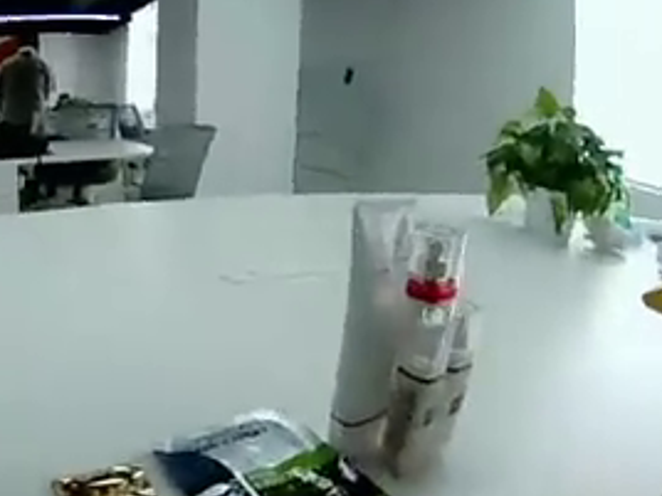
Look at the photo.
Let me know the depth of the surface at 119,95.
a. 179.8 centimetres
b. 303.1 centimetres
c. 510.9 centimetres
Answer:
c. 510.9 centimetres
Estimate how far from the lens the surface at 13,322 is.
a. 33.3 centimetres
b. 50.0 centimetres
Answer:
b. 50.0 centimetres
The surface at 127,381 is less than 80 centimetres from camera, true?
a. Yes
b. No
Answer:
a. Yes
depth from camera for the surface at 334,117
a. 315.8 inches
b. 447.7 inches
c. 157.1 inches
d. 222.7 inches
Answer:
c. 157.1 inches
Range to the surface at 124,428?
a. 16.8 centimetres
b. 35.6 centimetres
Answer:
b. 35.6 centimetres
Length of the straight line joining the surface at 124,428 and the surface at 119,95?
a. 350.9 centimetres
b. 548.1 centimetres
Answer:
b. 548.1 centimetres
